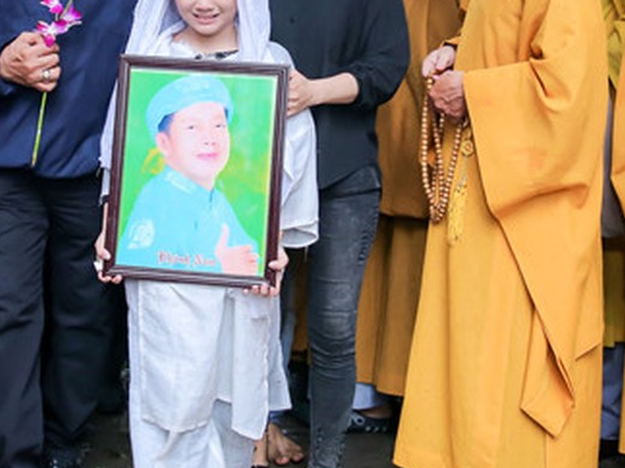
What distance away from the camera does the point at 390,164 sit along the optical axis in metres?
3.84

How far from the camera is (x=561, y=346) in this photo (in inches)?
112

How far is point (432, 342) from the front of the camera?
9.99 feet

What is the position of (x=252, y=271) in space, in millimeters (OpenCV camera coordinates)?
(-147, 92, 2636)

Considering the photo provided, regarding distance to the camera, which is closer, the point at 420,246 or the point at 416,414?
the point at 416,414

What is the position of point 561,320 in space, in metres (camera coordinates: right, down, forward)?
(0.64, 0.22, 2.86)

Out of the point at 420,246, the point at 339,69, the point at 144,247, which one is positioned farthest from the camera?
the point at 420,246

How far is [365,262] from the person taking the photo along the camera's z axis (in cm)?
327

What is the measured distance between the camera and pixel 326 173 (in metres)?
3.10

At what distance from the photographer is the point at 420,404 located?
3.05m

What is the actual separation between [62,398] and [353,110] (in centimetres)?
123

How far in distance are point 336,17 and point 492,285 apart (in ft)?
2.98

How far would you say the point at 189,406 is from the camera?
8.65 feet

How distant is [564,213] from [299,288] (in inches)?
54.4

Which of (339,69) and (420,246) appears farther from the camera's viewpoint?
(420,246)

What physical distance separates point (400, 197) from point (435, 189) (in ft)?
2.45

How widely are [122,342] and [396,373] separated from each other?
39.7 inches

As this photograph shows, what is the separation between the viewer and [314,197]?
2.93 meters

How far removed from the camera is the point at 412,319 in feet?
12.9

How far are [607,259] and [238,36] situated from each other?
1.59m

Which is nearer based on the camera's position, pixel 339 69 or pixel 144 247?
pixel 144 247

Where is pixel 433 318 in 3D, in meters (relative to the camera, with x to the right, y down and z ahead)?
(0.33, 0.23, 3.05)

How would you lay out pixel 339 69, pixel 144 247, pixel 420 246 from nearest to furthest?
pixel 144 247 < pixel 339 69 < pixel 420 246
